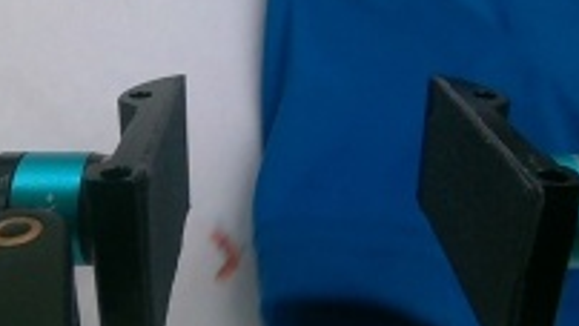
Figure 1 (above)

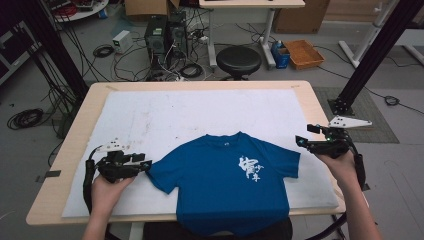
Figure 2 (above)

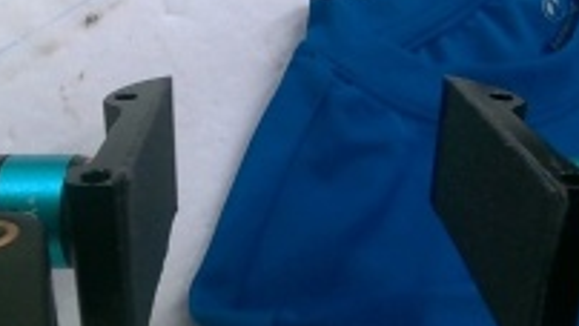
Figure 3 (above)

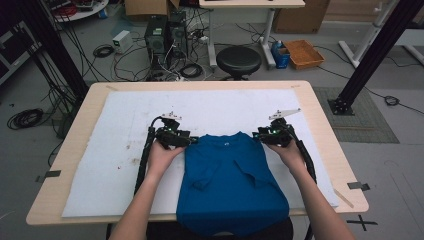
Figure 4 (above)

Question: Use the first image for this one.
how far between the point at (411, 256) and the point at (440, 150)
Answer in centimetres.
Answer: 5.2 centimetres

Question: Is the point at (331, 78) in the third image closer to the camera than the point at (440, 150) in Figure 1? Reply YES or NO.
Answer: NO

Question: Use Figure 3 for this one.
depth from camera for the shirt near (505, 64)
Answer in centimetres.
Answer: 16.2 centimetres

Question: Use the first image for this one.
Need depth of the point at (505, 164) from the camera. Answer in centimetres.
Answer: 8.5 centimetres

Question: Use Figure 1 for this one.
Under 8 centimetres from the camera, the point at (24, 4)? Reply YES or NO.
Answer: NO

